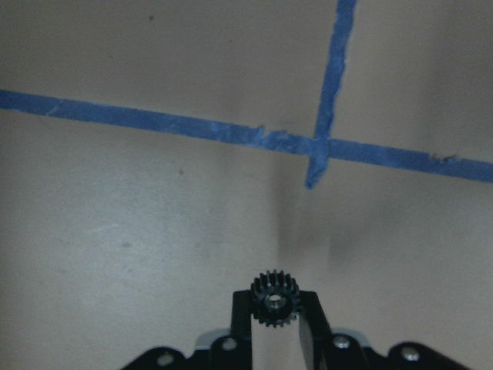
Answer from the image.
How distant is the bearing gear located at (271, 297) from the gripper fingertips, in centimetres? Distance is 0.9 centimetres.
